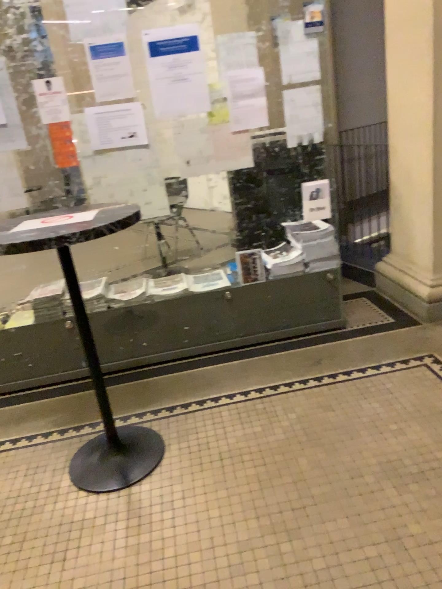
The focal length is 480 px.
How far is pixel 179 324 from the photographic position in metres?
3.00

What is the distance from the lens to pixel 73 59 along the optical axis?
2434 mm

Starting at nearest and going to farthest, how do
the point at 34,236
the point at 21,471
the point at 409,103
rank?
the point at 34,236 → the point at 21,471 → the point at 409,103

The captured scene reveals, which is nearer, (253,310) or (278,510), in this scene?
(278,510)

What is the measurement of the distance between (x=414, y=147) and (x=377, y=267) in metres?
0.92

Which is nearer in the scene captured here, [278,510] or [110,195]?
[278,510]

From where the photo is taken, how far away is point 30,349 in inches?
115

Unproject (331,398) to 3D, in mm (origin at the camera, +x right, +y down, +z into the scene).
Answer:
(558, 550, 2424)

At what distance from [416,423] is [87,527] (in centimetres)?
144

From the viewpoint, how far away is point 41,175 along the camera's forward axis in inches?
103

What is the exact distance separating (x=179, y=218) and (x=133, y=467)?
1.37 metres

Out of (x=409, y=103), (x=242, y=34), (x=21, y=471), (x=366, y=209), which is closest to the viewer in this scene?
(x=21, y=471)

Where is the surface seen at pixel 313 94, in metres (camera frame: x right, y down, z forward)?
(0.51, -1.07, 2.68)

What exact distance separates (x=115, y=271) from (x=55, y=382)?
0.78 metres

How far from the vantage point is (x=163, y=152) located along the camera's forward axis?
2646mm

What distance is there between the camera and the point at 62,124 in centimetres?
251

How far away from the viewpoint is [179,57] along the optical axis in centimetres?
249

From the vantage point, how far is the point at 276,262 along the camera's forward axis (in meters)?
2.99

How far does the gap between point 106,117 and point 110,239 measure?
0.68 m

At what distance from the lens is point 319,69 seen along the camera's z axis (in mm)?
2619

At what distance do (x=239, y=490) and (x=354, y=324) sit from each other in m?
1.56

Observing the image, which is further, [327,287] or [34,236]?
[327,287]

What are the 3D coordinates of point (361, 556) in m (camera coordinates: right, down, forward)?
(0.46, 0.87, 1.57)
